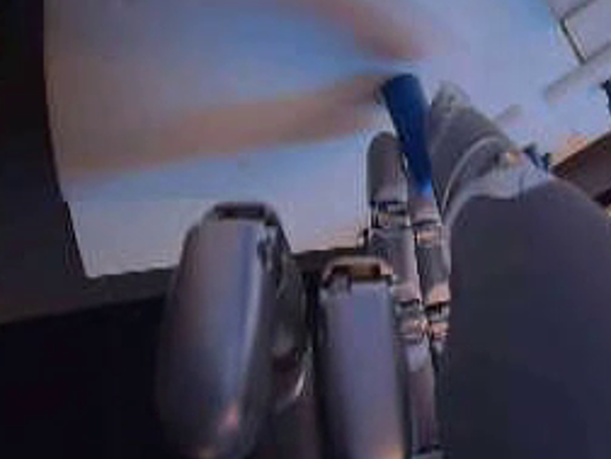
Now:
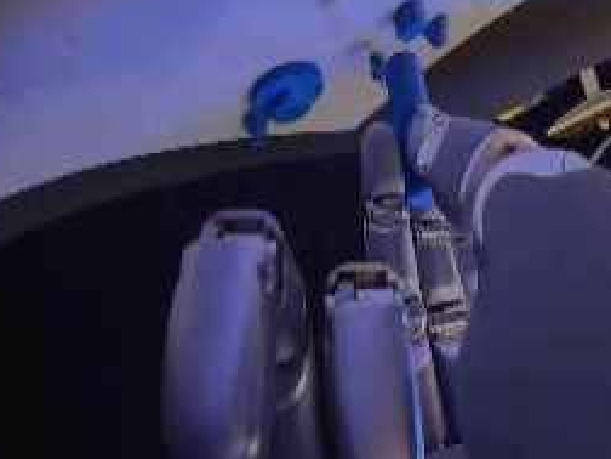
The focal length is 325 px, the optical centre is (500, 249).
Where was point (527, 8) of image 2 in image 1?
[610, 137]
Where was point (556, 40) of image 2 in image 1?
out of view
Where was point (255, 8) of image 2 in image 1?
hidden
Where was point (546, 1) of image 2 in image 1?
out of view
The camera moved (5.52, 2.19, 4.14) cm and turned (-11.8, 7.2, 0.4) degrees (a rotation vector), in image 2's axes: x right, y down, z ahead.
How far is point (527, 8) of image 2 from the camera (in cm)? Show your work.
In image 1: (610, 137)
Lens distortion: too large to triangulate
Depth by eye ≈ 30.2 cm
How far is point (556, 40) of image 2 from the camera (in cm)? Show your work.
In image 1: out of view, so can't triangulate
Depth by eye ≈ 42.9 cm
